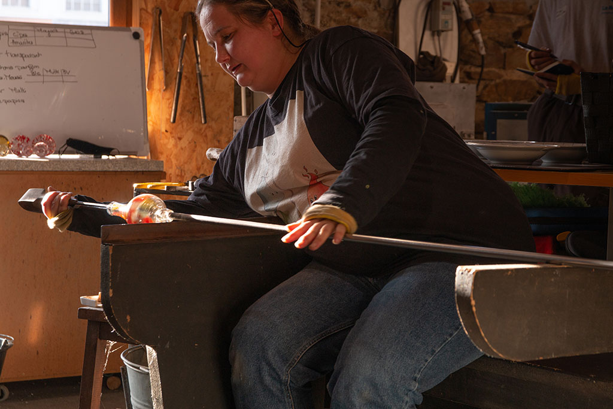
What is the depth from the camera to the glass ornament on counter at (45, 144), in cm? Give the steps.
Opposite edges: (32, 145), (56, 146)
Physical span parallel to the image plane ≈ 9.6 cm
Span in the image = √((56 - 32)² + (146 - 145)²) = 24 px
Focal length ≈ 660 px
Depth = focal length · physical span / span in the image = 660 · 9.6 / 24 = 264.0 cm
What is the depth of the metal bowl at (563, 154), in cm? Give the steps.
Opposite edges: (542, 156), (586, 156)
Physical span parallel to the image plane ≈ 12.5 cm
Span in the image = 586 - 542 = 44 px
Depth = focal length · physical span / span in the image = 660 · 12.5 / 44 = 187.5 cm
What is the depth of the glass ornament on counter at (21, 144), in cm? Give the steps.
Opposite edges: (10, 146), (32, 146)
Physical span parallel to the image plane ≈ 8.9 cm
Span in the image = 32 - 10 = 22 px
Depth = focal length · physical span / span in the image = 660 · 8.9 / 22 = 267.0 cm
